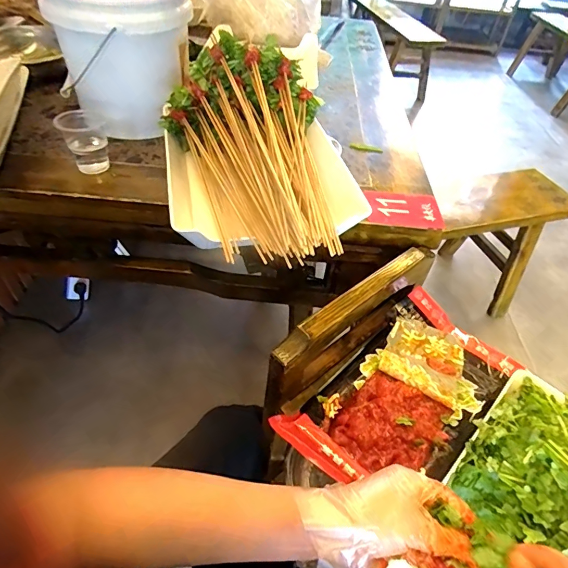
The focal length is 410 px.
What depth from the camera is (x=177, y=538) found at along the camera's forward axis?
31.4 cm

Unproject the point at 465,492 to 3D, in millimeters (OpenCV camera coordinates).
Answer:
(178, 205, 403)

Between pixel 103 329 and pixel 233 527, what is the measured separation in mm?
1283

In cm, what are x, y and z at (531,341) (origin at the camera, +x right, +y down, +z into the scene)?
(84.7, 19.6, 140.0)

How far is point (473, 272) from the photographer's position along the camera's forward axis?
1526 mm

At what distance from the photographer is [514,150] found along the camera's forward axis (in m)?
2.372

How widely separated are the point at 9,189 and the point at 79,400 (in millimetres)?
890

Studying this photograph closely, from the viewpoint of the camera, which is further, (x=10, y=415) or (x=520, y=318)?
(x=520, y=318)

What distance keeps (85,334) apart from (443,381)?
133.1cm

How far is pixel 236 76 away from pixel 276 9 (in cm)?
56.5

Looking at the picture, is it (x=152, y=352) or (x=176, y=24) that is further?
(x=152, y=352)

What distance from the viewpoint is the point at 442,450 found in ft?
1.463

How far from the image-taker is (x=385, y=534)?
0.291 meters

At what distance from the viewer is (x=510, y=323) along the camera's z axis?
1443 millimetres

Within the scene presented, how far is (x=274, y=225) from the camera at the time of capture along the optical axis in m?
0.473

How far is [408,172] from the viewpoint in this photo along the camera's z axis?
660 millimetres

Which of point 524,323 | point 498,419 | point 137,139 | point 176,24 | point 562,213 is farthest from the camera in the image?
point 524,323

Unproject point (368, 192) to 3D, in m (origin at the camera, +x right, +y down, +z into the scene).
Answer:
(0.128, -0.139, 0.620)

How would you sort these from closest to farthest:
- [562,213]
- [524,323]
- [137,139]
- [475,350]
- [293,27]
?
[475,350]
[137,139]
[293,27]
[562,213]
[524,323]

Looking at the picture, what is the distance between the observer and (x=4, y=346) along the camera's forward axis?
1.401 m

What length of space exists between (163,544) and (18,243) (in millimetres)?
696

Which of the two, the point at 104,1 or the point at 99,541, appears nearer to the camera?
the point at 99,541

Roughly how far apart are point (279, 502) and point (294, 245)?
0.849 feet
